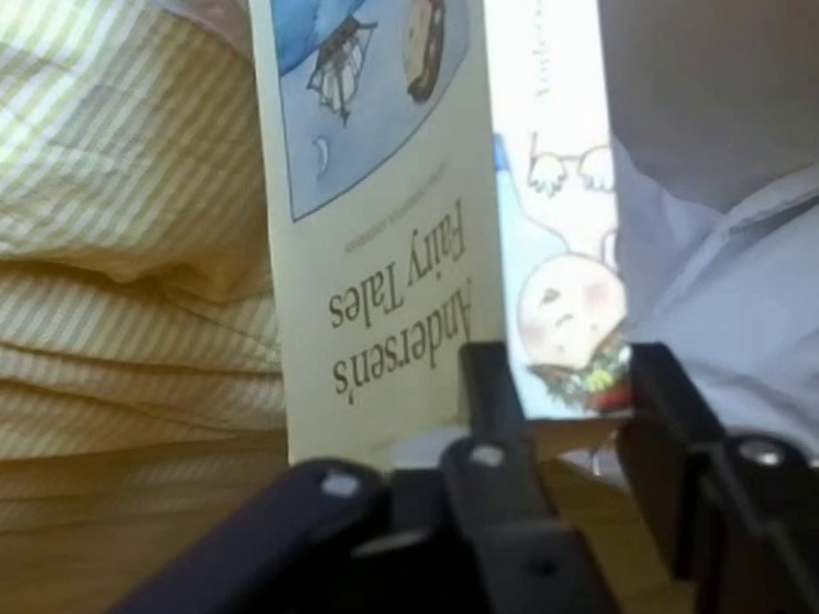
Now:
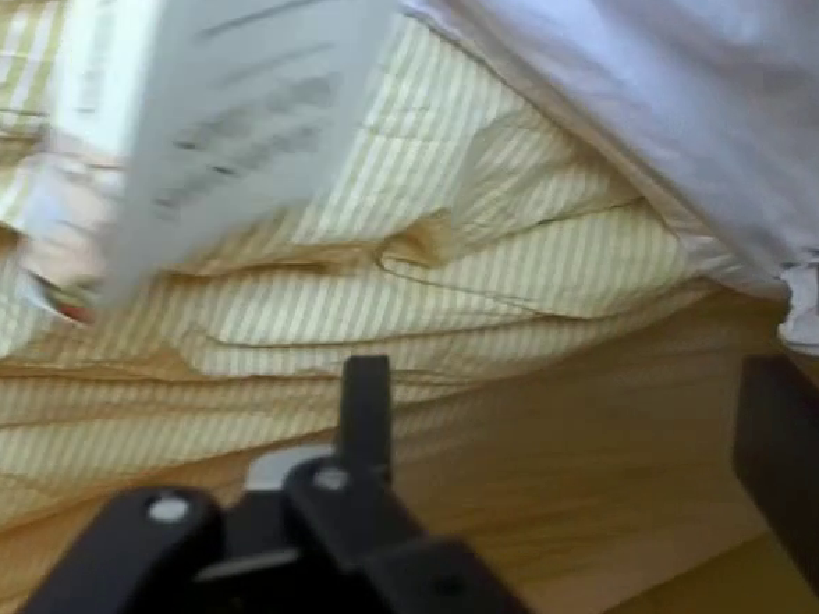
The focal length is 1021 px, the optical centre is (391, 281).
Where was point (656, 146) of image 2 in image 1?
hidden
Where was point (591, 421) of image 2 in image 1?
hidden
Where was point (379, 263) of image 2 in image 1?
[162, 290]
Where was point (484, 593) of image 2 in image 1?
on the gripper
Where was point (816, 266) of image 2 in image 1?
hidden
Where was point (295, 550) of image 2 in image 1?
on the gripper
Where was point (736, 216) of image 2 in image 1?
hidden
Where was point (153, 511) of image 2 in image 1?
on the gripper
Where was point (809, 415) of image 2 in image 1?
on the gripper
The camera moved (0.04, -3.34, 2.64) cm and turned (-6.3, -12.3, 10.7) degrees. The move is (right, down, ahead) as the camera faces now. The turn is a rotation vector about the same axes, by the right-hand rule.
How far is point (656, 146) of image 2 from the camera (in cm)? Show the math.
Same point in image 1: hidden, so can't triangulate
Depth by eye: about 44.8 cm
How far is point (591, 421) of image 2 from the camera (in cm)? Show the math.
Same point in image 1: hidden, so can't triangulate
Depth by eye: about 71.5 cm
